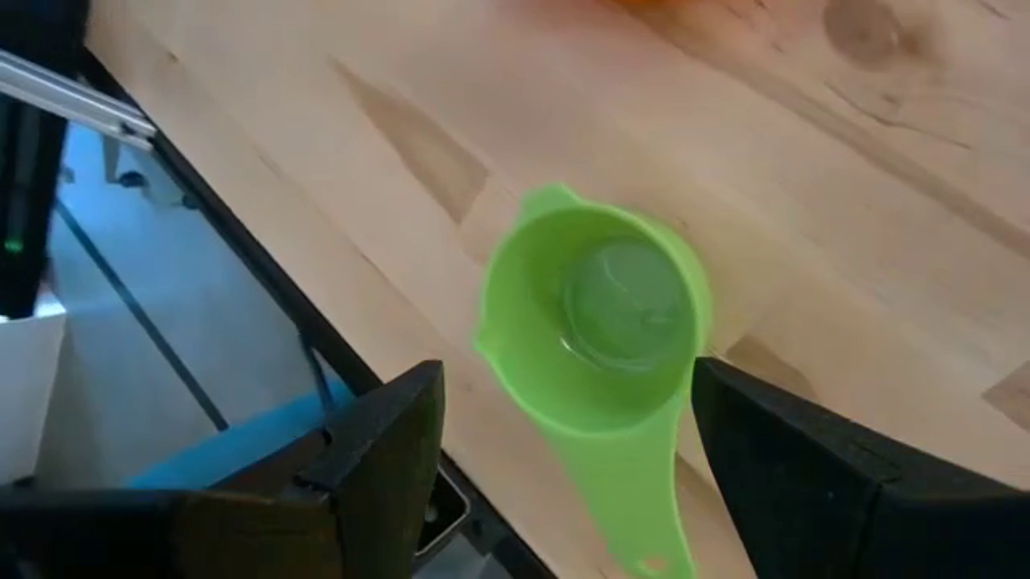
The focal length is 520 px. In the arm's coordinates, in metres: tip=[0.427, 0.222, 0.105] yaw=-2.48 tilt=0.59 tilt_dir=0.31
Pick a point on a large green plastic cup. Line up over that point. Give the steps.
Large green plastic cup: at (596, 307)
Where the gripper would land: (702, 301)
Error right in the picture ≈ -0.043 m
Error up in the picture ≈ -0.006 m
Picture right, in the arm's axes = (cos(yaw), sin(yaw)) = (cos(-2.48), sin(-2.48)) = (-0.789, -0.614)
Picture up, in the arm's axes = (-sin(yaw), cos(yaw)) = (0.614, -0.789)
Move = error right · picture right + error up · picture up = -0.043 · (-0.789, -0.614) + (-0.006) · (0.614, -0.789) = (0.030, 0.031) m
Target = tip + move = (0.427, 0.222) + (0.030, 0.031) = (0.457, 0.253) m
Distance to move = √(0.030² + 0.031²) = 0.043 m
Lined up before moving (within 0.02 m)? 0.043 ≥ 0.02, so no
